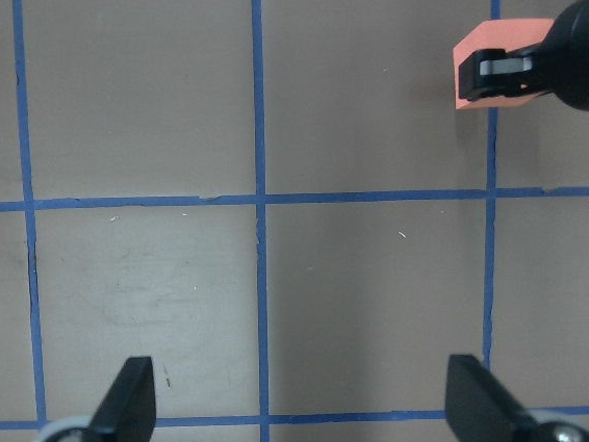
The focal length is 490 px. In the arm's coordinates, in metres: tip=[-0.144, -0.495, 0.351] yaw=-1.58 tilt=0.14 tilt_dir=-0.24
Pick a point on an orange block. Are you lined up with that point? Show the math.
Orange block: pixel (509, 35)
Spot straight below the gripper: (272, 261)
Error right in the picture ~ 0.171 m
Error up in the picture ~ 0.178 m
Picture right, in the arm's axes = (cos(yaw), sin(yaw)) = (cos(-1.58), sin(-1.58)) = (-0.009, -1.000)
Picture up, in the arm's axes = (-sin(yaw), cos(yaw)) = (1.000, -0.009)
Move = error right * picture right + error up * picture up = 0.171 * (-0.009, -1.000) + 0.178 * (1.000, -0.009) = (0.176, -0.173) m
Goal = tip + move = (-0.144, -0.495) + (0.176, -0.173) = (0.032, -0.668) m
Distance to move = sqrt(0.176**2 + (-0.173)**2) = 0.247 m
Lined up (within 0.02 m)? 0.247 >= 0.02, so no
